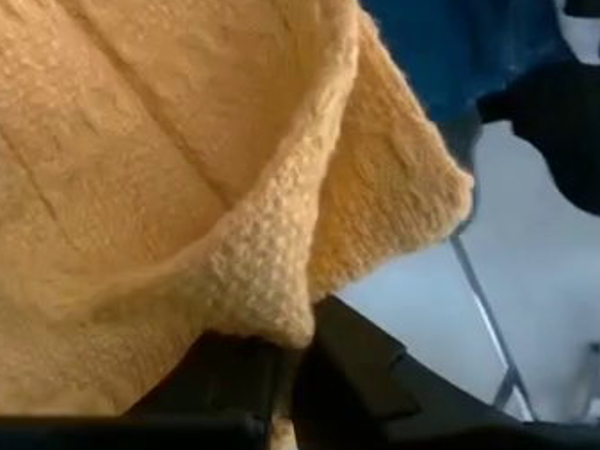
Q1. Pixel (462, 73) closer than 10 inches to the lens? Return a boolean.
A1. False

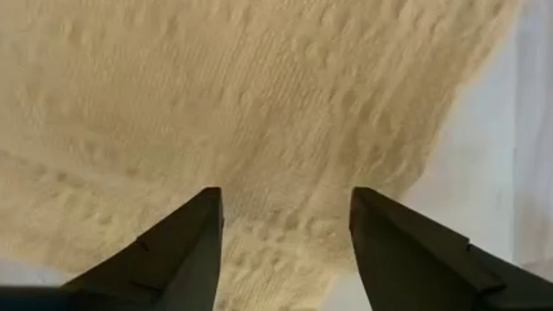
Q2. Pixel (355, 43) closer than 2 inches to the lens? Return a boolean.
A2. False

